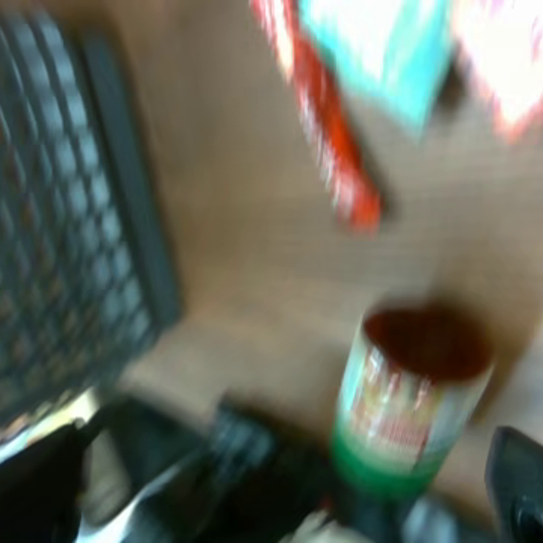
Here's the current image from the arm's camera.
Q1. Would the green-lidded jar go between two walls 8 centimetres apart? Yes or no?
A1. yes

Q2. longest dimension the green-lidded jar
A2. 10.5 centimetres

